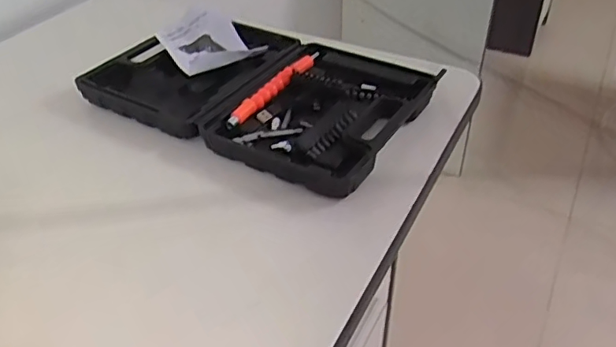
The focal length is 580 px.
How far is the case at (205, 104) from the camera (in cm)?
62.9
